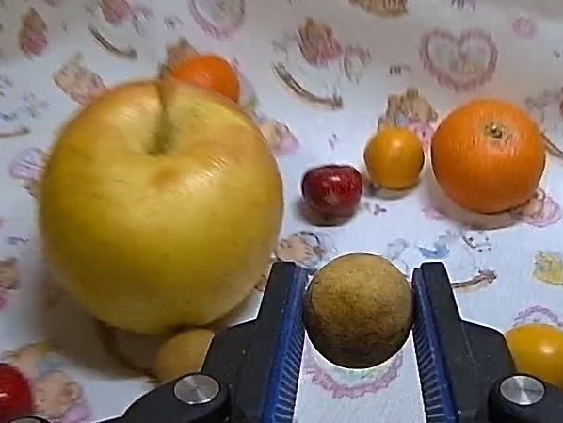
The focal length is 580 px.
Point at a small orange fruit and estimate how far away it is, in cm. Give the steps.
Pixel: (394, 156)
Endpoints: (394, 125), (394, 192)
Size in pixels = 192 - 125 = 67 px
Physical size ~ 3.0 cm
Depth = focal length * physical size / size in pixels = 580 * 3.0 / 67 = 26.0 cm
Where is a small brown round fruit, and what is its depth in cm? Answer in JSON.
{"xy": [359, 312], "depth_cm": 11.0}
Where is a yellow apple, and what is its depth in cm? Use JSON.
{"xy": [161, 202], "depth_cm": 16.0}
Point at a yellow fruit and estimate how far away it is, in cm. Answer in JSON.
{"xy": [544, 354], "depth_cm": 16.5}
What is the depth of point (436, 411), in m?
0.081
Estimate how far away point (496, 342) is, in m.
0.093
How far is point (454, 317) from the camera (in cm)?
9.8
